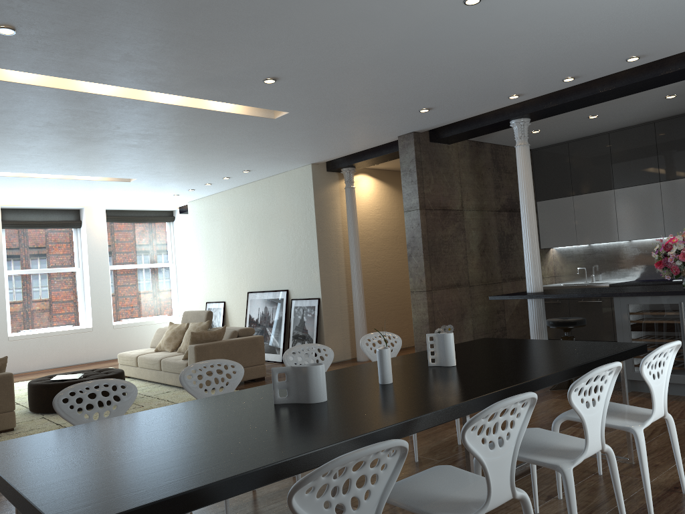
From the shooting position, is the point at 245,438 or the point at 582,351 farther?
the point at 582,351

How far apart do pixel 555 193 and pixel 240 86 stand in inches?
216

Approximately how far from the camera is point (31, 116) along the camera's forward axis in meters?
5.53

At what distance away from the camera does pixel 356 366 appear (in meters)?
3.63

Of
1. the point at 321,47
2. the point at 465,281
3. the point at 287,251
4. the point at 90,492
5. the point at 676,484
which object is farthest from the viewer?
the point at 287,251

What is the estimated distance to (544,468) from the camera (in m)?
3.68

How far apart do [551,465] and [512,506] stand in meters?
0.79

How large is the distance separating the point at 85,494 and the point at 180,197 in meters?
9.98

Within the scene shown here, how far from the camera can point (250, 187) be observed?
10.1 m

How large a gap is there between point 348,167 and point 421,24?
15.6 ft

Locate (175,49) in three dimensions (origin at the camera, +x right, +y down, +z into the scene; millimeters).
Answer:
(-1194, -1486, 4244)

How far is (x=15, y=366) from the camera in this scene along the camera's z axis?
34.5 ft

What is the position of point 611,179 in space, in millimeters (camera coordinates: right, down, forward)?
(3712, -1068, 8198)

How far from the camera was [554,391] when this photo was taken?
5.79 m

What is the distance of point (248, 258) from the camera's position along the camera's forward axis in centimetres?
1027

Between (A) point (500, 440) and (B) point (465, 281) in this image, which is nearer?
(A) point (500, 440)

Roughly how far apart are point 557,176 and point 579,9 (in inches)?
195

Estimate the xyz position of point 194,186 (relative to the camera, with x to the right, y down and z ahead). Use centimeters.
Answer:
(-251, -120, 1007)

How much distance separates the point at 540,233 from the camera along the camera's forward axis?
9.04 meters

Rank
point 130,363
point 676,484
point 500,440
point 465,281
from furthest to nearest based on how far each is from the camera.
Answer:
point 130,363, point 465,281, point 676,484, point 500,440

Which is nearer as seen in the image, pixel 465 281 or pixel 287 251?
pixel 465 281

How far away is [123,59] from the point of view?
4.36 m

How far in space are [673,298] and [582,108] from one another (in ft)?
8.70
